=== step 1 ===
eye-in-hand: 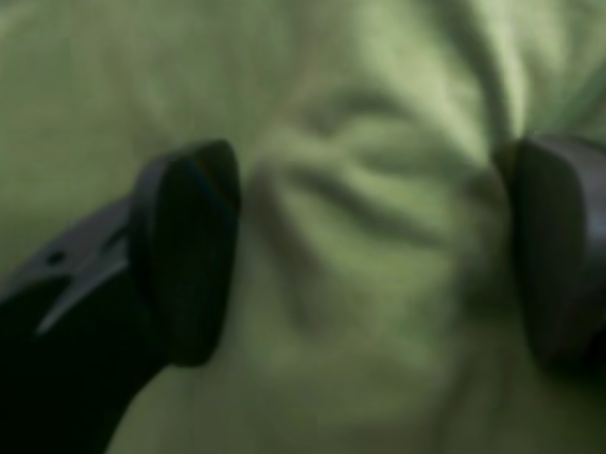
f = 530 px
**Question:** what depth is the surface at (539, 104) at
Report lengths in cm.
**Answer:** Roughly 9.6 centimetres.

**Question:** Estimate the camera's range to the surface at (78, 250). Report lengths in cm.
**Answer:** Estimated at 8.3 centimetres.

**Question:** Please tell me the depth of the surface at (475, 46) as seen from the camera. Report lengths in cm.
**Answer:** It's 9.7 centimetres away.

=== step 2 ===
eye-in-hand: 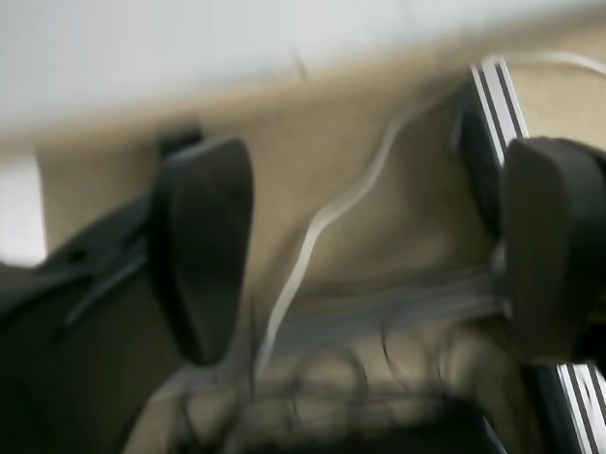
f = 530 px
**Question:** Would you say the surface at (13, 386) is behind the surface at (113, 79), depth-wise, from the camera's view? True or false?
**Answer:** false

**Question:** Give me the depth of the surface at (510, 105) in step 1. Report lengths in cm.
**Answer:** It's about 9.5 centimetres away.

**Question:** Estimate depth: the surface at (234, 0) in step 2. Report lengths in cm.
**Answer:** It's roughly 16.4 centimetres from the lens.

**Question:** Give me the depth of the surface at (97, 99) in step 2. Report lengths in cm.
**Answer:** The camera is 17.2 centimetres from the surface at (97, 99) in step 2.

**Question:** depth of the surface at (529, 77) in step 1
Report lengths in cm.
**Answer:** Depth: 9.6 centimetres.

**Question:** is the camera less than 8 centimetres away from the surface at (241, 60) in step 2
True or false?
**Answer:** false

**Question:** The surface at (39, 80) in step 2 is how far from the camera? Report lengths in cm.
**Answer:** Around 17.6 centimetres.

